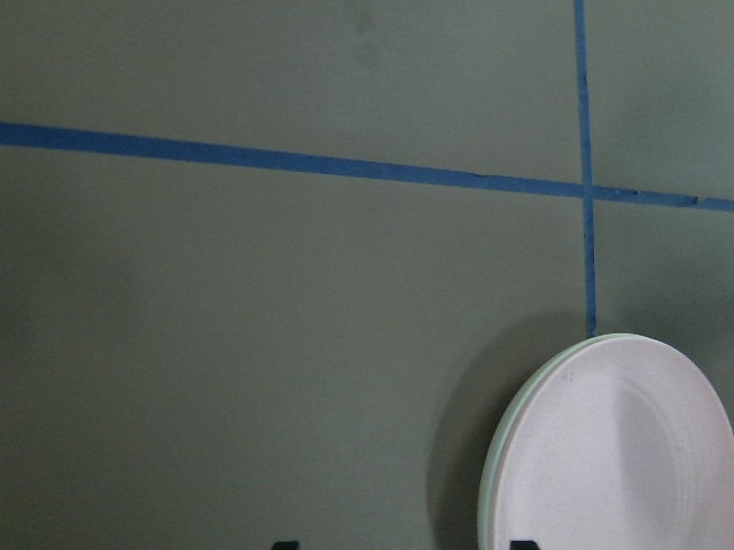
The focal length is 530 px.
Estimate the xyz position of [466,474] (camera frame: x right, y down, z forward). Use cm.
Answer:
(6.2, 12.4, 33.6)

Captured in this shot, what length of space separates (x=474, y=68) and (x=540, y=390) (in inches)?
8.25

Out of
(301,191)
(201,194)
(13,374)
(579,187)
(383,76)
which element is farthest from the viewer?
(579,187)

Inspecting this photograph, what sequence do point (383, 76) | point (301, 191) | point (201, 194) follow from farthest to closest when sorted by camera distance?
1. point (383, 76)
2. point (301, 191)
3. point (201, 194)

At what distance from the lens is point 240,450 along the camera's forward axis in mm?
276

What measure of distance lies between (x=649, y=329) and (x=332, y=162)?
28.4 centimetres

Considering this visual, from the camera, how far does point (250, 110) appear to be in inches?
11.16

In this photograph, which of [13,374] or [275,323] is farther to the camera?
[275,323]

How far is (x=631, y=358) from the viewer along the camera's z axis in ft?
1.212

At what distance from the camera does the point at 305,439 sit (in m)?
0.292

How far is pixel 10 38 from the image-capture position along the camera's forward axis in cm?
23.7

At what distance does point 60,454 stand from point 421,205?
230 millimetres

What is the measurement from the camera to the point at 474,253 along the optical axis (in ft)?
1.129

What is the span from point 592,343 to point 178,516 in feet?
0.869

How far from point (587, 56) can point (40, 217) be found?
371 millimetres

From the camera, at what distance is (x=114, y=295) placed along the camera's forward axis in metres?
0.253

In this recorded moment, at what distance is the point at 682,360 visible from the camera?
1.243ft

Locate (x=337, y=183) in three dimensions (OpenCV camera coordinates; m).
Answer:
(-0.017, -0.054, 0.304)

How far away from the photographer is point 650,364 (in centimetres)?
37.8

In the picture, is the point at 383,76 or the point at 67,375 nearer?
the point at 67,375

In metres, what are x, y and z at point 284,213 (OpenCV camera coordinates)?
(-0.045, -0.035, 0.290)

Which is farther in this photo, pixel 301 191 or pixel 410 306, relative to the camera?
pixel 410 306

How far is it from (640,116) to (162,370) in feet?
1.279
